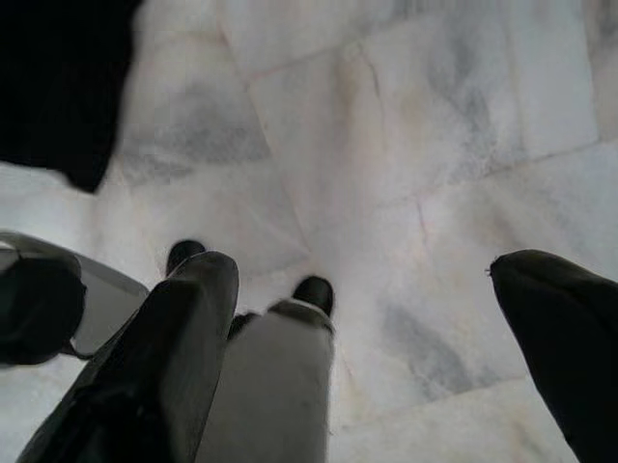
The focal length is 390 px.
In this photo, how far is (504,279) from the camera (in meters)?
0.095

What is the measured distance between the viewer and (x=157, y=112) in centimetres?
62.4

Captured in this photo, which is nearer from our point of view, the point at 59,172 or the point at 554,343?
the point at 554,343

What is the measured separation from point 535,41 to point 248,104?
1.475 feet

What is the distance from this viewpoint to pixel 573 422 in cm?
7.5

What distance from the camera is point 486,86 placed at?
59.9 centimetres

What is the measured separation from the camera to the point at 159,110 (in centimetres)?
62.4

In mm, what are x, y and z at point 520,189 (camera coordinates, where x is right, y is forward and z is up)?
(327, 607, 55)

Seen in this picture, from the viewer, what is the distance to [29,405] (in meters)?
0.656

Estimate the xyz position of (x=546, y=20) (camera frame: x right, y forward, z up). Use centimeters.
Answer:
(35.6, 59.2, 31.0)

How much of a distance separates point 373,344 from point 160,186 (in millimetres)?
427

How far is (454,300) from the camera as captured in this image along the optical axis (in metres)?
0.616

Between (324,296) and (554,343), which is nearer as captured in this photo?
(554,343)

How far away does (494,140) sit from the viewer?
0.604 meters

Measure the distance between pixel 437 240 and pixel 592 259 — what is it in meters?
0.241

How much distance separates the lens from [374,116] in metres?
0.609

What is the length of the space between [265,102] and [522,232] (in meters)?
0.454

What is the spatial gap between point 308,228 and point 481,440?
439 mm

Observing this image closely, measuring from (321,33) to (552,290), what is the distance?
2.016 feet

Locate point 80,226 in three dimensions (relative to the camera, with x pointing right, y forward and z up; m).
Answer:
(-0.380, 0.640, -0.002)

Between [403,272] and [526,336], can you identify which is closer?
[526,336]
